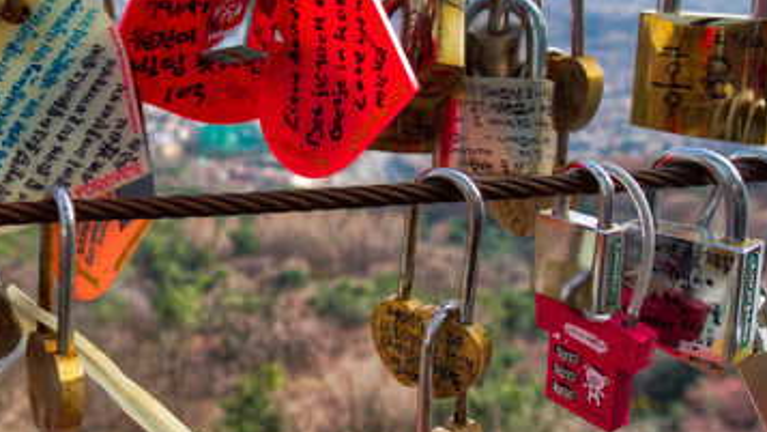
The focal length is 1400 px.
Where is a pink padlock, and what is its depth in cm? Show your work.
Location: (600, 338)
Opposite edges: (589, 422), (621, 168)
Apparent size = √((621 - 589)² + (422 - 168)²) = 256 px
True size ≈ 7.8 cm
Distance = focal length · true size / apparent size = 1400 · 7.8 / 256 = 42.7 cm
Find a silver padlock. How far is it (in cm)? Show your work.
Location: (705, 276)
Opposite edges: (703, 370), (707, 151)
Apparent size = √((707 - 703)² + (370 - 151)²) = 219 px
True size ≈ 6.6 cm
Distance = focal length · true size / apparent size = 1400 · 6.6 / 219 = 42.2 cm
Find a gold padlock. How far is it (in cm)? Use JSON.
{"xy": [59, 347], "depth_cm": 38.4}
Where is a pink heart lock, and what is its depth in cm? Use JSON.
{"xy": [325, 50], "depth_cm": 42.4}
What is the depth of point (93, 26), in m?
0.427
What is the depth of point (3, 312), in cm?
41.1
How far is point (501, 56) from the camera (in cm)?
47.7
